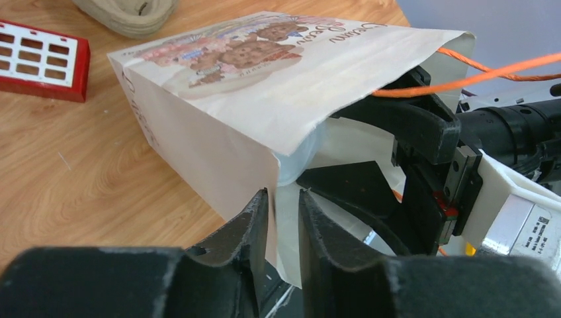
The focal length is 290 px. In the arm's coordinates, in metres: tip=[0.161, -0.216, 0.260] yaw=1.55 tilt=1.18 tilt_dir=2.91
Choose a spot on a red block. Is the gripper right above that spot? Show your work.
Red block: pixel (43, 55)
Where the gripper would land: (193, 215)
Error right in the image ≈ -0.170 m
Error up in the image ≈ 0.153 m
Image right, in the arm's axes = (cos(yaw), sin(yaw)) = (cos(1.55), sin(1.55)) = (0.021, 1.000)
Image up, in the arm's axes = (-sin(yaw), cos(yaw)) = (-1.000, 0.021)
Move = error right · image right + error up · image up = -0.170 · (0.021, 1.000) + 0.153 · (-1.000, 0.021) = (-0.157, -0.167) m
Target = tip + move = (0.161, -0.216) + (-0.157, -0.167) = (0.004, -0.383) m
Length of the move = √((-0.157)² + (-0.167)²) = 0.229 m
Lined up (within 0.02 m)? 0.229 ≥ 0.02, so no
